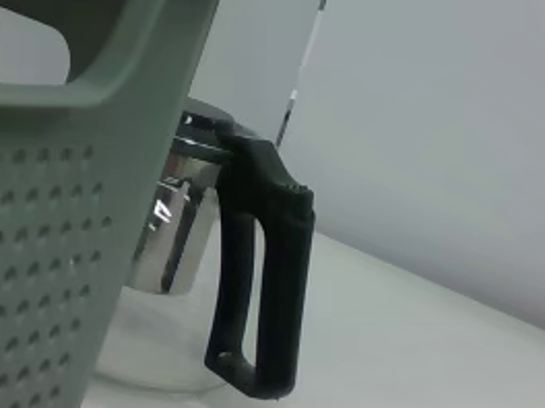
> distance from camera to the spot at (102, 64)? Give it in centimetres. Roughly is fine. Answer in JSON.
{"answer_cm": 30}
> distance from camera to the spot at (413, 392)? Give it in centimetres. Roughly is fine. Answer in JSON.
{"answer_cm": 67}
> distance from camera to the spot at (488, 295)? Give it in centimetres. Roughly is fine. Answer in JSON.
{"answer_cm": 93}
